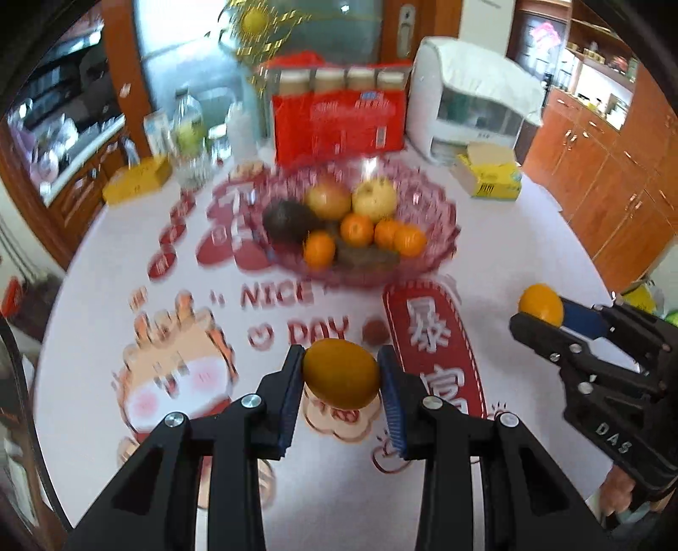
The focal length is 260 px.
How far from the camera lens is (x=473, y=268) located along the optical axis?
1.144ft

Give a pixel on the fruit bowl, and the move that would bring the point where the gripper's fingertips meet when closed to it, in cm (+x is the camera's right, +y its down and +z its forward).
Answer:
[441,250], offset (11.8, -7.6, 14.6)

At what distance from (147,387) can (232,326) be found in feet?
0.462

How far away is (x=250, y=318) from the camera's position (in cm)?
29.9

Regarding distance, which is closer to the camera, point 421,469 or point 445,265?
point 421,469

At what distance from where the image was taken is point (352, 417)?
0.787ft

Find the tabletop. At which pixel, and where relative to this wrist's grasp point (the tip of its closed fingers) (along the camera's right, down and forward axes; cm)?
(530, 237), offset (37.3, -13.1, 26.6)

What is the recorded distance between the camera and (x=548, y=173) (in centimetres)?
138.4

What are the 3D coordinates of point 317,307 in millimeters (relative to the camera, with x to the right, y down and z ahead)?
(-24, 24, 309)

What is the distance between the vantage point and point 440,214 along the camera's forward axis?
32.8 centimetres

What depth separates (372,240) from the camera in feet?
1.117

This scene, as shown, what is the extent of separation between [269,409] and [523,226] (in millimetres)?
544

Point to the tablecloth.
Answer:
[509,263]

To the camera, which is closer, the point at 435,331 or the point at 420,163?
the point at 435,331

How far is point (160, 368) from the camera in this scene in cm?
25.5

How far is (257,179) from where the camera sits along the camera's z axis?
461 millimetres

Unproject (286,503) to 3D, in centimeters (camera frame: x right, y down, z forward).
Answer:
(-5.0, 21.1, 18.6)

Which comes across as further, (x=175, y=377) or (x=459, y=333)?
(x=459, y=333)

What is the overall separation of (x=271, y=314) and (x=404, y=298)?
6.41 inches

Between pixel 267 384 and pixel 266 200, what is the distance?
11.70 inches
